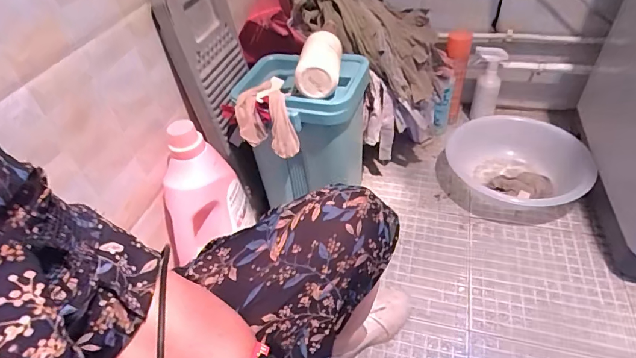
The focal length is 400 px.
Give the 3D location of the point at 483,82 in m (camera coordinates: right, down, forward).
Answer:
(0.481, -0.281, 1.165)

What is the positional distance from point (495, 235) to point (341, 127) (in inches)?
18.92

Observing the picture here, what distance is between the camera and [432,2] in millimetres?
1082

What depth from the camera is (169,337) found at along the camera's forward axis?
313 millimetres

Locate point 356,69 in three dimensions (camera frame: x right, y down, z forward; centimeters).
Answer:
(7.6, -21.4, 77.9)

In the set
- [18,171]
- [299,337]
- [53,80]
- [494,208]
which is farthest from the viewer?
[494,208]

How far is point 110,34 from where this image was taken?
596 mm

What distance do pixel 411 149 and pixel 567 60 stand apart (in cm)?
47.6

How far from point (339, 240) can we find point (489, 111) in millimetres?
966

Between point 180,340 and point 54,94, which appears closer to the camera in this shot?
point 180,340

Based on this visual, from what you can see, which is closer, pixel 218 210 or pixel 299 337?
pixel 299 337

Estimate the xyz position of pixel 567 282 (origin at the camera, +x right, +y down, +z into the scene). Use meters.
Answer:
(0.513, 0.214, 0.824)

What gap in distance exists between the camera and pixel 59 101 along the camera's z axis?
1.744 ft

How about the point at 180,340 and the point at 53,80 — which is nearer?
the point at 180,340

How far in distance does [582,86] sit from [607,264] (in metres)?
0.527

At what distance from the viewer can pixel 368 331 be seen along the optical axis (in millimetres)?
722

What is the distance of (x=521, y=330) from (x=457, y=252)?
0.200 m

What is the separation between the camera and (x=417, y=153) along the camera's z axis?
1.145 meters

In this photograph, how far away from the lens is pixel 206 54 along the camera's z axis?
777 millimetres

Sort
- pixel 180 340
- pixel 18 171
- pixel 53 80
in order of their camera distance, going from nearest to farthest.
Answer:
pixel 18 171, pixel 180 340, pixel 53 80

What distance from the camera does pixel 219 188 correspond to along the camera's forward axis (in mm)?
757

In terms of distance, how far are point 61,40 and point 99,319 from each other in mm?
402

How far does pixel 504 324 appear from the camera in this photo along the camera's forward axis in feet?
2.534
